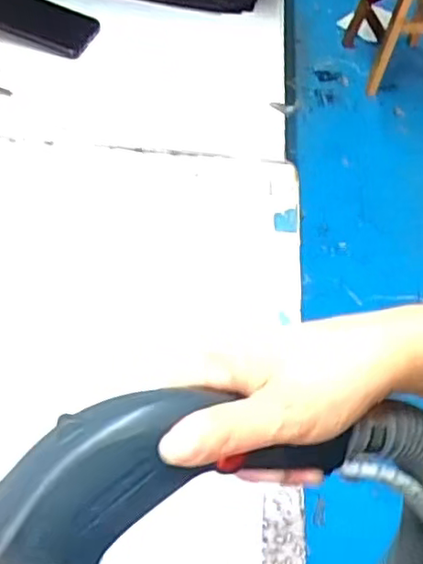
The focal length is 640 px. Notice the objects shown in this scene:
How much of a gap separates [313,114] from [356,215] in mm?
478

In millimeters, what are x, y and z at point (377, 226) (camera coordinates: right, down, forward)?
(509, -167, 1967)

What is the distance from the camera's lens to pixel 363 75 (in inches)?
100.20

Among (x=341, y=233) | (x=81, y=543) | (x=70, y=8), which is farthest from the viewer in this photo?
(x=341, y=233)

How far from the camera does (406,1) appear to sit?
219.6 centimetres

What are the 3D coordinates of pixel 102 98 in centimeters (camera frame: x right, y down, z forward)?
(-12.6, -21.0, 76.8)

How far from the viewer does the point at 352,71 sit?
2559 mm

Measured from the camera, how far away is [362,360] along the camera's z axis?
296 millimetres

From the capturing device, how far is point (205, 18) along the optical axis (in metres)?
0.846

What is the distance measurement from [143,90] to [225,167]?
0.786 feet

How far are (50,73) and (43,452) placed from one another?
0.577 m

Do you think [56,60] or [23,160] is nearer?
[23,160]

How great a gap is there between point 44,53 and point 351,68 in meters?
2.061

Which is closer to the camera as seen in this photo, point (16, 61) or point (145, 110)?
point (16, 61)

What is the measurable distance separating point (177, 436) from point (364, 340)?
103 millimetres

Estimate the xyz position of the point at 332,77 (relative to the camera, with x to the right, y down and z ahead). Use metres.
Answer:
(0.457, -0.762, 2.478)

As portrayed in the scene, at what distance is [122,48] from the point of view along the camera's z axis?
0.807 metres

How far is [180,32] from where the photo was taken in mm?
845

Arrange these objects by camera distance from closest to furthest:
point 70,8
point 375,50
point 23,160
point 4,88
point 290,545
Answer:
point 290,545 < point 23,160 < point 4,88 < point 70,8 < point 375,50

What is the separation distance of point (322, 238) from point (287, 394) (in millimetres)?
1583

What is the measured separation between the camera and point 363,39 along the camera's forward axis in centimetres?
265.5

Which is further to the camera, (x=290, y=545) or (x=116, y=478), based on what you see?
(x=290, y=545)

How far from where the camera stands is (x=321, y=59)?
2578 millimetres
